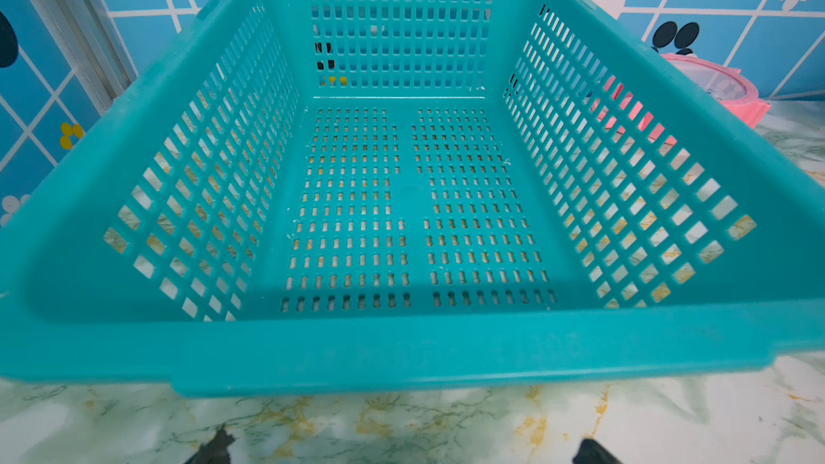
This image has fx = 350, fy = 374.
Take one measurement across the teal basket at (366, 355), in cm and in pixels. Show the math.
Real size: about 27.1 cm
Edge pixels: (39, 186), (787, 158)
Size in the image = sqrt((787 - 39)^2 + (186 - 158)^2) = 749 px
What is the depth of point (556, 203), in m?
0.271
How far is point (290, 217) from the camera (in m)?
0.258
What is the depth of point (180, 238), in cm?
15.7
